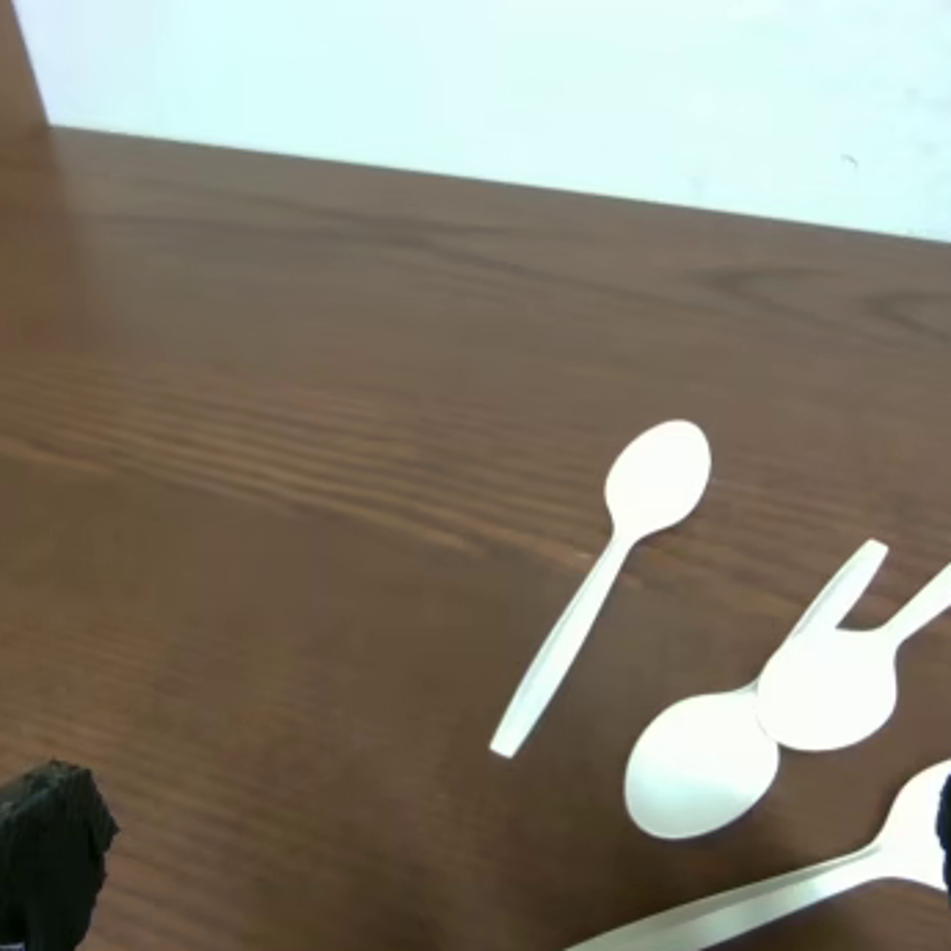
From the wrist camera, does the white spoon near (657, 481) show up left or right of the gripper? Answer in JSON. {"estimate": "right"}
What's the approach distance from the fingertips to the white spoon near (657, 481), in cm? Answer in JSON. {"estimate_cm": 24.8}
